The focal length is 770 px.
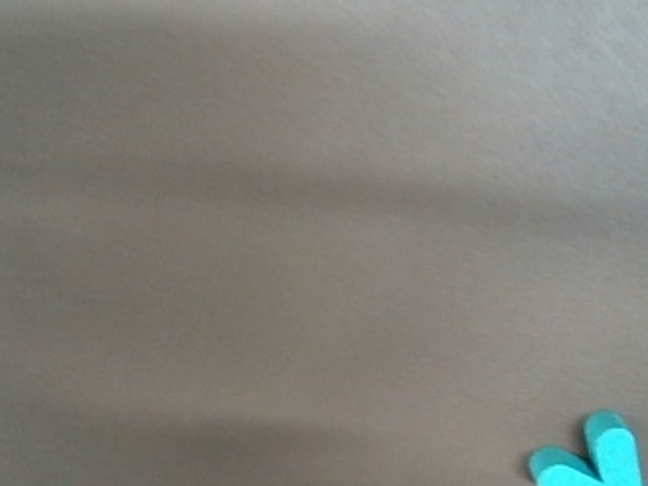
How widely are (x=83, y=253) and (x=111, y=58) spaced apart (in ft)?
0.138

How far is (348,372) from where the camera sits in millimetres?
173

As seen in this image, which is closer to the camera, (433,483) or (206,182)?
(206,182)

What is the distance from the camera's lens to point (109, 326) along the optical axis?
169 millimetres

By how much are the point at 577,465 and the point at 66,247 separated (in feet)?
0.411

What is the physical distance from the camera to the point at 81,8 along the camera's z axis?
0.151 metres

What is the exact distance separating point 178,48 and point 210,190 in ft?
0.096

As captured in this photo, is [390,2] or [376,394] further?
[376,394]

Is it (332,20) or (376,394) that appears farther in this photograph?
(376,394)

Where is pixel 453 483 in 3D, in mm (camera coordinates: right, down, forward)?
(31, 57, 181)

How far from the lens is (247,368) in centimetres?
17.2

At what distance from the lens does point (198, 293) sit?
16.7cm

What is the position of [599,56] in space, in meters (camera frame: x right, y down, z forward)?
(0.054, -0.036, 0.156)

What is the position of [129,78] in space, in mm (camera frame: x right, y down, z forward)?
(-39, -33, 154)

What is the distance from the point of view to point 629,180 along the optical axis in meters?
0.163

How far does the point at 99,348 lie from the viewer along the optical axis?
17.0 centimetres

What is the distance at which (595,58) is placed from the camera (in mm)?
156

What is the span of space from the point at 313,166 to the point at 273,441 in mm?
65

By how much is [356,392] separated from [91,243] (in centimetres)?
6.8

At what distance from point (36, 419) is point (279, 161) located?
0.277ft

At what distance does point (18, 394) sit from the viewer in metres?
0.173
